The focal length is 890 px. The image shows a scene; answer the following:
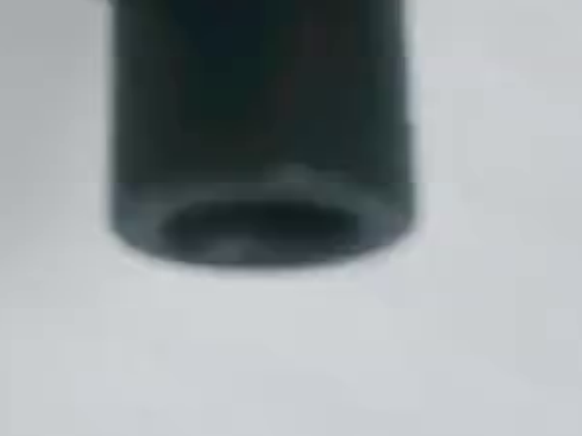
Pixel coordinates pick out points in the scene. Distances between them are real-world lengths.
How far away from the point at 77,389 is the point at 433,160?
0.265 ft

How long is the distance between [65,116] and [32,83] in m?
0.011

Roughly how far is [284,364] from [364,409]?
0.016m

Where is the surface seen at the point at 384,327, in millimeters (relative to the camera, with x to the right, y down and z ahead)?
(17, 20, 172)

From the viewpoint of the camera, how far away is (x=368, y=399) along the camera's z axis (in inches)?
6.64

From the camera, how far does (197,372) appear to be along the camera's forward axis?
0.169 m

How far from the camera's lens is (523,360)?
0.560ft

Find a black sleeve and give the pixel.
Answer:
(260,73)

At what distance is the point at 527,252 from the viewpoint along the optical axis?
17.5 centimetres

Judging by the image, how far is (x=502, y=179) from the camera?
17.8 cm

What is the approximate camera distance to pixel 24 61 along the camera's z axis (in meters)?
0.184

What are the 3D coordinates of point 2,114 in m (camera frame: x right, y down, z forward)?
(-0.060, -0.021, 0.181)

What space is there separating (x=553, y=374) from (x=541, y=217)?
2.8 centimetres

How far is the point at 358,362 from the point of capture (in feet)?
0.558

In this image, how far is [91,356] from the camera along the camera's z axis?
0.169 metres
